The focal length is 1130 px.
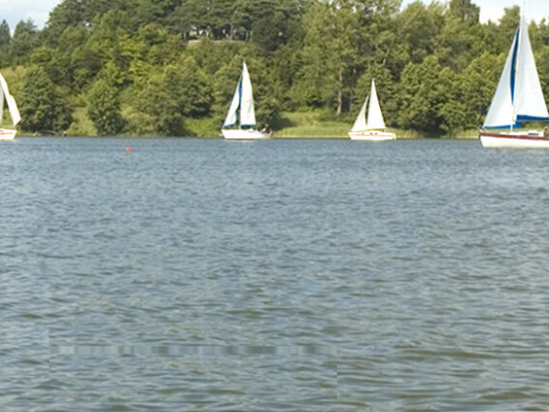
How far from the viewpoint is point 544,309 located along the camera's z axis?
16.8 m

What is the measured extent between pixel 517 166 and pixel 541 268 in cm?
4402

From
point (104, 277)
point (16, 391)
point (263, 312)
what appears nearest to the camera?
point (16, 391)

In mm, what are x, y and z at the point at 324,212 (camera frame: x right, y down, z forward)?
(1534, 195, 34807)

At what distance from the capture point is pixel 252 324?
618 inches

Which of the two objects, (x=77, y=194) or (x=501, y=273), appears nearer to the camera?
(x=501, y=273)

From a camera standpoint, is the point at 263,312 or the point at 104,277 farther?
the point at 104,277

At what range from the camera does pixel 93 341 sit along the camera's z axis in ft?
47.2

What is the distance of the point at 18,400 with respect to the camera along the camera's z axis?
1122 centimetres

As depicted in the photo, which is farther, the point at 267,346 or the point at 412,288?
the point at 412,288

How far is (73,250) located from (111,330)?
390 inches

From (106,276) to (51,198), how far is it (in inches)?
789

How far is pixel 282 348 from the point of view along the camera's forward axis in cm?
1392

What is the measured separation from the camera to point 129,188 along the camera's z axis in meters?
46.3

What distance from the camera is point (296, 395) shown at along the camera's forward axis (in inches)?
452

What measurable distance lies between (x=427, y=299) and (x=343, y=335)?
3.46 m

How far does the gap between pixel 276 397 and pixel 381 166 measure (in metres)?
54.5

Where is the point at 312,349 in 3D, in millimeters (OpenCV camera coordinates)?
(466, 1758, 13847)

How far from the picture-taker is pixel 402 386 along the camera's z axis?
11904mm

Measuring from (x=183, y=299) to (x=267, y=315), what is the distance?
2.10 m

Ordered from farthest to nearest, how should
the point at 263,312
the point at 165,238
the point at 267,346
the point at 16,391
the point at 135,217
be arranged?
1. the point at 135,217
2. the point at 165,238
3. the point at 263,312
4. the point at 267,346
5. the point at 16,391

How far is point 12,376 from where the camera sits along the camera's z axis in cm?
1224

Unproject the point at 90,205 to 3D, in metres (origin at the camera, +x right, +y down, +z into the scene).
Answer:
(-6.09, -0.02, 37.44)
